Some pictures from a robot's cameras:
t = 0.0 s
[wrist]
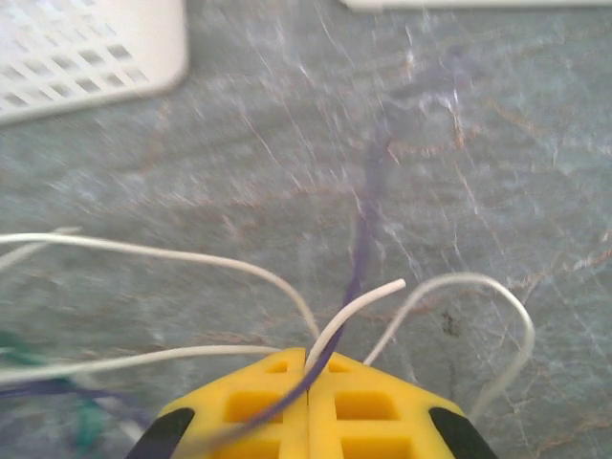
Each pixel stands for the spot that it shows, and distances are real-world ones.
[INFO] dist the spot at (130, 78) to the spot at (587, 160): 7.9 inches.
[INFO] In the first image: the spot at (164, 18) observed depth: 5.7 inches.
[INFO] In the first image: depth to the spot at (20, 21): 4.8 inches.
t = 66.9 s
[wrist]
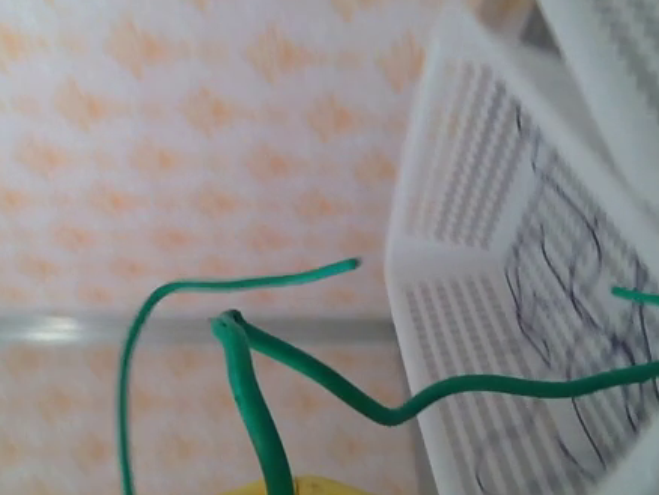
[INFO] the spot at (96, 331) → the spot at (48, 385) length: 4.2 inches.
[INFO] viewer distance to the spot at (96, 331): 35.3 inches.
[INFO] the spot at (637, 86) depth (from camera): 9.3 inches.
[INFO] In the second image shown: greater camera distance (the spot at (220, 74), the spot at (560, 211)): The spot at (220, 74).
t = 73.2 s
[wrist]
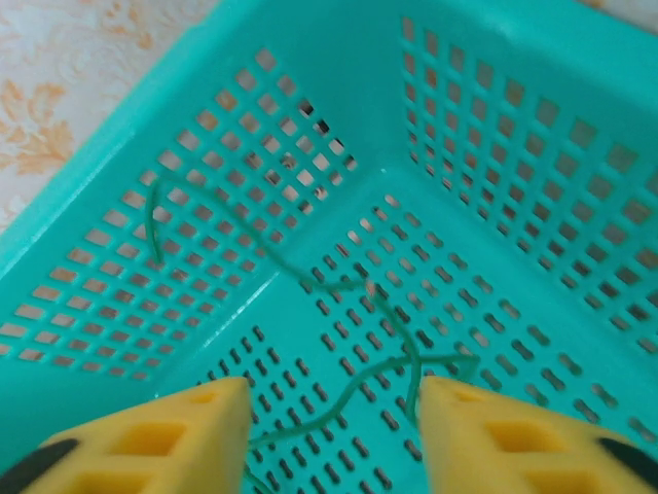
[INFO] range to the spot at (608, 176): 4.0 inches.
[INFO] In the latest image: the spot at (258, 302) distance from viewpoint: 8.5 inches.
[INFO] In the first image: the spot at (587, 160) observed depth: 6.2 inches.
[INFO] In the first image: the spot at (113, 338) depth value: 5.2 inches.
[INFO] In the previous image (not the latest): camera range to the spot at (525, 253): 19.8 inches.
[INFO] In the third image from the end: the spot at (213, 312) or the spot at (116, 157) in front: The spot at (213, 312).
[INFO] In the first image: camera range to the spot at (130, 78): 6.4 inches.
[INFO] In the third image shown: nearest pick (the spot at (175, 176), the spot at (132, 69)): The spot at (175, 176).
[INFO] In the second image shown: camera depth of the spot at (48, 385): 33.4 inches.
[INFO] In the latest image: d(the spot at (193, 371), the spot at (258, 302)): 2.1 inches.
